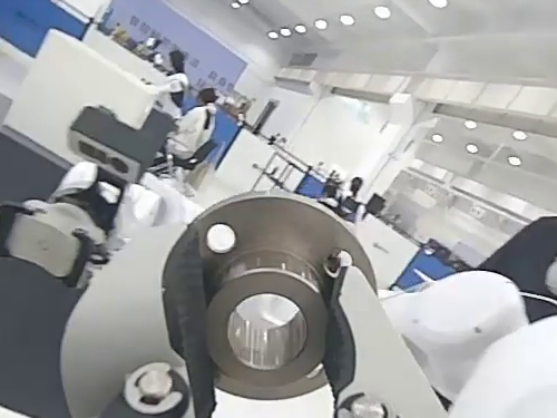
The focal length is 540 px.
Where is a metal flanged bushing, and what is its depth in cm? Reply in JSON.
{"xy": [265, 249], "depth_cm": 13.1}
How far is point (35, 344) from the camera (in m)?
1.34
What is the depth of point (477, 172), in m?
7.08
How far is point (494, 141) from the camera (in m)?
7.04
